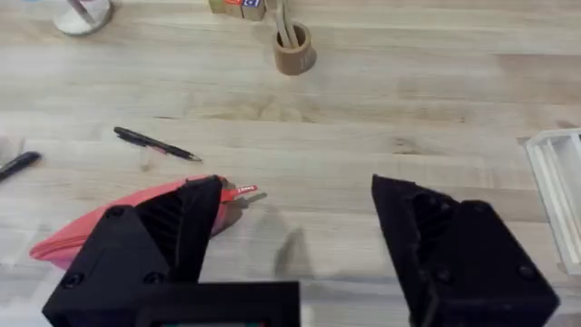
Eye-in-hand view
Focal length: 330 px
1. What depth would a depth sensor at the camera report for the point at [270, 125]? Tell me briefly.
Around 508mm.
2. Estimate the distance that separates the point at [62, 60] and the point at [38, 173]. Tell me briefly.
201mm or so.
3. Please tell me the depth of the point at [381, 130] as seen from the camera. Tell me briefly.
I'd say 499mm.
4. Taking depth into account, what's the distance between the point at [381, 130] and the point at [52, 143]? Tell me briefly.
roughly 505mm
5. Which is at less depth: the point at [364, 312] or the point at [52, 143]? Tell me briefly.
That's the point at [364, 312].
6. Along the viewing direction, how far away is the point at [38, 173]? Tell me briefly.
495mm, roughly.
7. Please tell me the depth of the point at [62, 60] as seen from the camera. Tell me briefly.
It's roughly 563mm from the lens.
